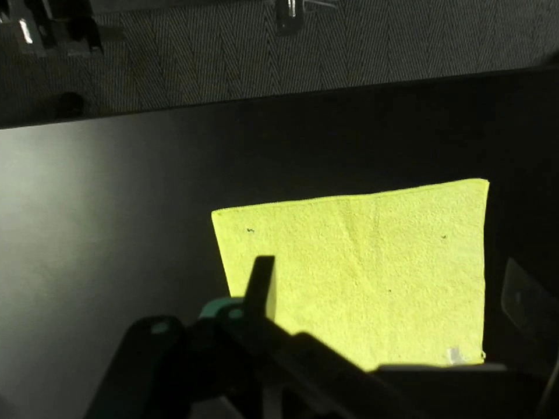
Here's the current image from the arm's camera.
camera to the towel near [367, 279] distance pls 60.4 centimetres
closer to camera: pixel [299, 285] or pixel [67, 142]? pixel [67, 142]
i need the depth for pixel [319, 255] 58.7 centimetres
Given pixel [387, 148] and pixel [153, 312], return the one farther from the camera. pixel [153, 312]
